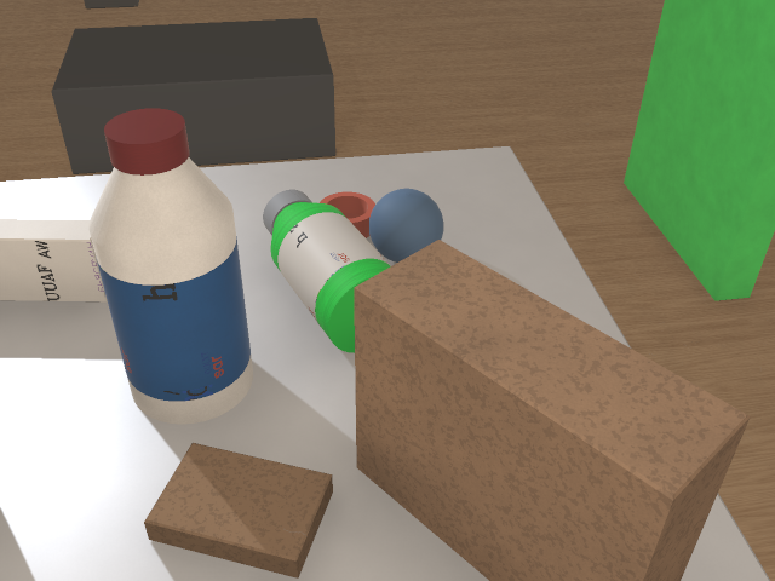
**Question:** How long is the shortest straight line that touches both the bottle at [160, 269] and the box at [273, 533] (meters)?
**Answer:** roughly 0.022 m

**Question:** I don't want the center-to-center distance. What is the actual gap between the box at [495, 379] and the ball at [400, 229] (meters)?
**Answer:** roughly 0.106 m

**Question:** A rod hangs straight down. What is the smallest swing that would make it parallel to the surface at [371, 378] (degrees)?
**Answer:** roughly 0 deg

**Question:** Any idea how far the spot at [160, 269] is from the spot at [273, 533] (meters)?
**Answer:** roughly 0.111 m

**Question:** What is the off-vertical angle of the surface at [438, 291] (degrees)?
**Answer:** roughly 90 deg

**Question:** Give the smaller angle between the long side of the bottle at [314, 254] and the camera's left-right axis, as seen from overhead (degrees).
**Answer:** roughly 61 deg

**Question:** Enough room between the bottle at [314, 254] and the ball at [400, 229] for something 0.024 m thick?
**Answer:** no

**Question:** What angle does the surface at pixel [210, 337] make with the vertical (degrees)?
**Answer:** roughly 0 deg

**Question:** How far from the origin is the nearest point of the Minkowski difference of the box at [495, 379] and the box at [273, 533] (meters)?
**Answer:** roughly 0.016 m

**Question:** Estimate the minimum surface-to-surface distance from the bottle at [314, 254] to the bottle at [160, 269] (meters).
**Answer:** roughly 0.034 m

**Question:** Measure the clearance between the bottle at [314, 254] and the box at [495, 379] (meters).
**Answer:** roughly 0.052 m

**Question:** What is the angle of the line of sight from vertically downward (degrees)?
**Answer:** roughly 52 deg

